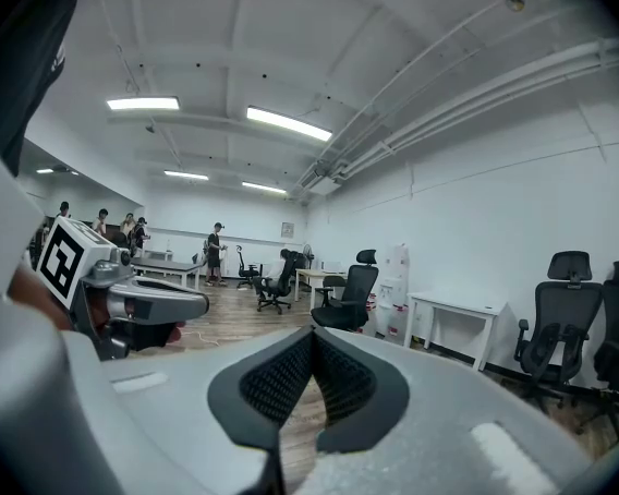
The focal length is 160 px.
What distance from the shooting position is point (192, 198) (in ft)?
15.084

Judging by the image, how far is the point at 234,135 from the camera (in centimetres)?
262.3

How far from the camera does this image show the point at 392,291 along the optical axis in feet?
6.612

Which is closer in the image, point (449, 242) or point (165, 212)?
point (449, 242)

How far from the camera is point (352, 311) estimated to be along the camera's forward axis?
4.929 ft

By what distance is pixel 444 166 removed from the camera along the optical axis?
5.388 ft

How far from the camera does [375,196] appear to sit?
284.8 centimetres

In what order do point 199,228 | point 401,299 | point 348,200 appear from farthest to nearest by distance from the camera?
point 199,228 > point 348,200 > point 401,299

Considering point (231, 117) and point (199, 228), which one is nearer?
point (231, 117)

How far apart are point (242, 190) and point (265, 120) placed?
3.655 metres

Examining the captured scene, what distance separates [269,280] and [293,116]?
2.926 metres

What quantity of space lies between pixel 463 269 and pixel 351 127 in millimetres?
2858

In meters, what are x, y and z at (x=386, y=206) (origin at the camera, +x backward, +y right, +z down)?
(-2.592, 1.300, -0.699)

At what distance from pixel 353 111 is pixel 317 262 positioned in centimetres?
374.9

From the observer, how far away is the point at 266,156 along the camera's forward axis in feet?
12.004

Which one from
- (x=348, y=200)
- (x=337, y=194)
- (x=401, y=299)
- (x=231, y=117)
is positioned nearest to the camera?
(x=401, y=299)

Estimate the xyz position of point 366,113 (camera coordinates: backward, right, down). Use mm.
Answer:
(-2193, 926, -2208)

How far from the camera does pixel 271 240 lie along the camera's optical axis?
18.098 feet

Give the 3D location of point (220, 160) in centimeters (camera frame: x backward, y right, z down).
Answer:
(-380.7, -236.7, -230.4)

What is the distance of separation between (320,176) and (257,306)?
3.005 metres

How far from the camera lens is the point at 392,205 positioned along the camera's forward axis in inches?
96.97

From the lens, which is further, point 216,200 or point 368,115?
point 216,200

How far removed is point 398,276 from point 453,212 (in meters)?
1.103
